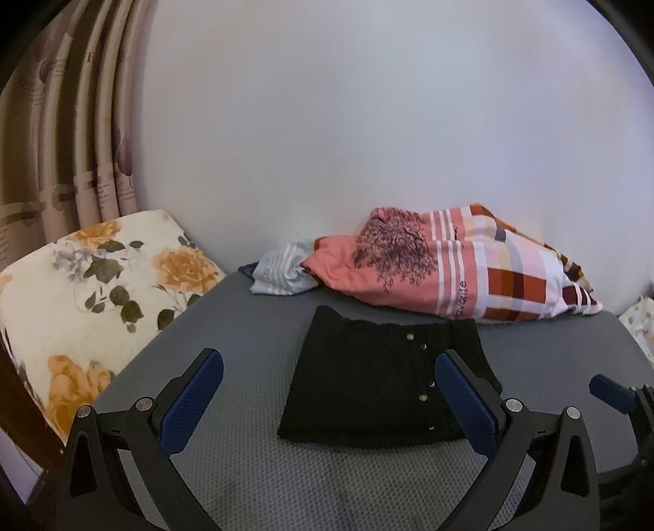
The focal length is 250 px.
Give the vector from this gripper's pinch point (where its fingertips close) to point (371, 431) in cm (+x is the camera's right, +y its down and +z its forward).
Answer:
(4.8, 13.9, 11.0)

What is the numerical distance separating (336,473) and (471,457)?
16.2 cm

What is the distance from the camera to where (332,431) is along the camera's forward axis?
0.245m

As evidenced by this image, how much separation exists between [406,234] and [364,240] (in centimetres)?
8.9

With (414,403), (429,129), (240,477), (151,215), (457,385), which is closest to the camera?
(457,385)

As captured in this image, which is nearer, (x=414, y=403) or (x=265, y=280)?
(x=414, y=403)

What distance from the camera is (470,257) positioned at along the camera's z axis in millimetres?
422

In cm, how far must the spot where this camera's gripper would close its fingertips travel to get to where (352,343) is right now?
24.0

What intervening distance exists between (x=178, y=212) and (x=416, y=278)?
29.04 inches

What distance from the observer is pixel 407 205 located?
21.98 inches

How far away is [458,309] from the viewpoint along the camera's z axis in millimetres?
422

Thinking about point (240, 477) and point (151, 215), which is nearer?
point (240, 477)

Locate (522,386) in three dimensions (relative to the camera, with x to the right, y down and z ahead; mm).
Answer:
(309, 175, 283)

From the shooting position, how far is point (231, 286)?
57.3 centimetres

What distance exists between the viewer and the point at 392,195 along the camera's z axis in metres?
0.557

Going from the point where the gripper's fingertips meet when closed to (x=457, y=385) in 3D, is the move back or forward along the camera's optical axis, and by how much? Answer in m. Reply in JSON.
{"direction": "back", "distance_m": 0.045}

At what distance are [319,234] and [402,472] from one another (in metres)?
0.551

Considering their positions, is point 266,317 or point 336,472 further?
point 266,317

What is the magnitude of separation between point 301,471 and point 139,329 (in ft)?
1.265

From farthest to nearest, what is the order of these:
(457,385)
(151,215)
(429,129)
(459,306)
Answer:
(151,215) > (429,129) > (459,306) > (457,385)

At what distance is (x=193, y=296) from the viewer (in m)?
0.522

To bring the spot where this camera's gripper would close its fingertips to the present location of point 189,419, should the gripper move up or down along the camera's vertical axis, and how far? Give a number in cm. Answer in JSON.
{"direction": "down", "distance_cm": 1.9}

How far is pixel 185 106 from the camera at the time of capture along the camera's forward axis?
0.540m

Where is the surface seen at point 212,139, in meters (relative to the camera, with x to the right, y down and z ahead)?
(-0.325, -0.386, 0.576)

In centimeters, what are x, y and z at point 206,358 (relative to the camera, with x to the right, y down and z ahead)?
(-5.3, 3.5, 9.5)

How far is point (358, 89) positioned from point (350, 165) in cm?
19.2

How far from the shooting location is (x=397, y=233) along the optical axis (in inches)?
19.27
